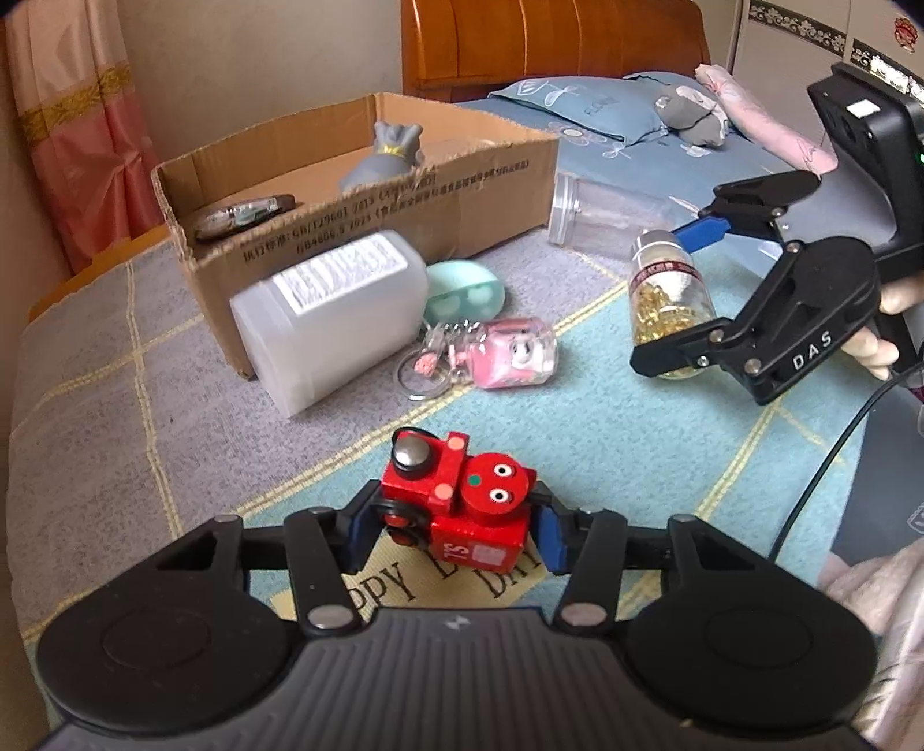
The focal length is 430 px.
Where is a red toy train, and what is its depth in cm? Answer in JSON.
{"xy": [447, 501], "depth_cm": 11.5}
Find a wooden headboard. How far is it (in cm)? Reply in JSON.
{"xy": [463, 51], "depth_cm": 87.5}
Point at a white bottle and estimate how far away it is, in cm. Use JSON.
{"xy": [335, 313], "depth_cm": 16.9}
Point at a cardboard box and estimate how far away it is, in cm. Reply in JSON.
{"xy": [483, 186], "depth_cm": 24.4}
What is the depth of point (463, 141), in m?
0.33
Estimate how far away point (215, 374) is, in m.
0.22
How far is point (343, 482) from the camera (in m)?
0.18
